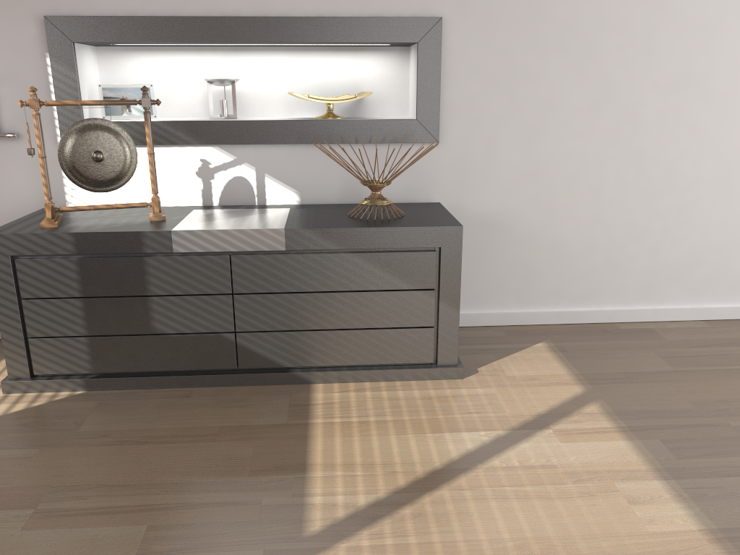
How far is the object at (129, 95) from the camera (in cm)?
277.9
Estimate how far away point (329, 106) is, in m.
2.797
